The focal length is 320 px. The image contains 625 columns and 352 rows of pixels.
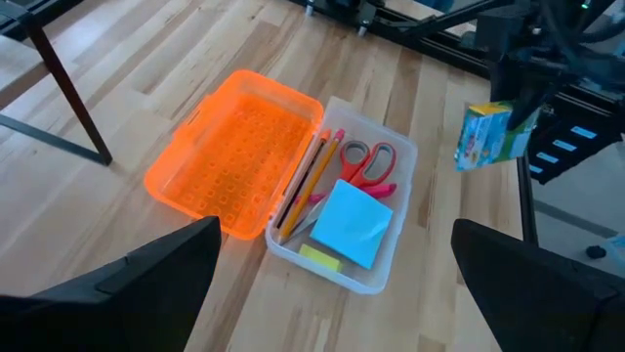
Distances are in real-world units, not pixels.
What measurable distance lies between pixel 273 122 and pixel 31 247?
293mm

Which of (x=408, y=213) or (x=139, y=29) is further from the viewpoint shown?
(x=139, y=29)

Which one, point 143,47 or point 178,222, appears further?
point 143,47

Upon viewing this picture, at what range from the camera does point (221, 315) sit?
304mm

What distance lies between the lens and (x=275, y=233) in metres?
0.34

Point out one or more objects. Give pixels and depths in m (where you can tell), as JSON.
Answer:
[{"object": "light-blue notepad", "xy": [360, 220], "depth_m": 0.364}, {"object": "clear pencil-case tray", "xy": [395, 240]}, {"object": "small yellow block", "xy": [319, 256], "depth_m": 0.345}, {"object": "packet", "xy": [488, 138]}]

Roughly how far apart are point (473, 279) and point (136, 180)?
0.36m

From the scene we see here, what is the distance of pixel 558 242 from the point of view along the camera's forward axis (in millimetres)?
1607

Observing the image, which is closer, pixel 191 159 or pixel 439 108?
pixel 191 159

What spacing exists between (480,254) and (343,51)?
533 mm

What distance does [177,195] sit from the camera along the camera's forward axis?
0.35 metres

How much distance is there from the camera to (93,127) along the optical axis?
30.9 centimetres

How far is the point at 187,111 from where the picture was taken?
0.42m

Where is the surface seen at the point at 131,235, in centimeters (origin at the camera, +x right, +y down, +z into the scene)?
(-18.9, 5.8, 32.5)

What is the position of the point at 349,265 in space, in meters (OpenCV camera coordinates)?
(0.039, 0.097, 0.355)

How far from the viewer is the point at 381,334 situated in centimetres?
32.6

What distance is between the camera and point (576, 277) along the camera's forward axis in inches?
2.57

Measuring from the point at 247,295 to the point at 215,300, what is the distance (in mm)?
31
